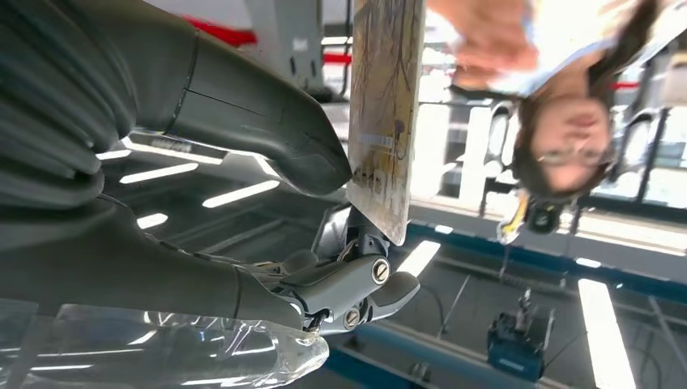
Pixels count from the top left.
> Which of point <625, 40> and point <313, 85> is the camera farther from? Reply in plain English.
Farther: point <313, 85>
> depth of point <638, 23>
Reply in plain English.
I'd estimate 664 mm.
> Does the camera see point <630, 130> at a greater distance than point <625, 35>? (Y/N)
Y
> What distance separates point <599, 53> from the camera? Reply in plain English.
That's 703 mm.
